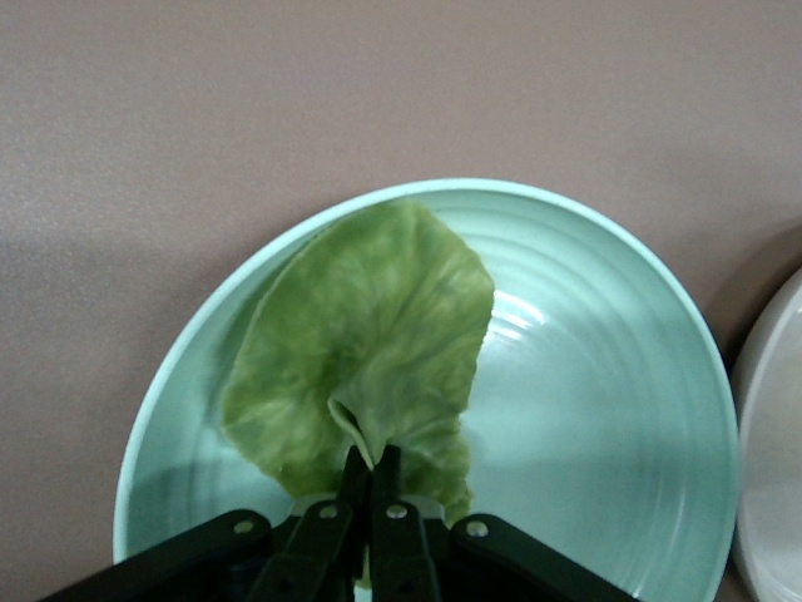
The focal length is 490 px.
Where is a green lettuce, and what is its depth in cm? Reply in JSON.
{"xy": [357, 354], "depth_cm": 14.4}
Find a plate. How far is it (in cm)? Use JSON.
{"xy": [599, 417], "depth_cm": 17.3}
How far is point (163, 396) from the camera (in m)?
0.137
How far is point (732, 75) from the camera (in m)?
0.193
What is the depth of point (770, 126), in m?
0.199
